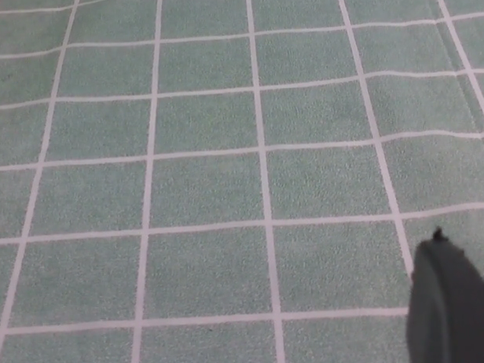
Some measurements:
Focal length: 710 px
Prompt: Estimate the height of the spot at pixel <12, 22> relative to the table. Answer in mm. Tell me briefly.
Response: It's 0 mm up.

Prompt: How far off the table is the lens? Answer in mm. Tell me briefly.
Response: It's 223 mm up.

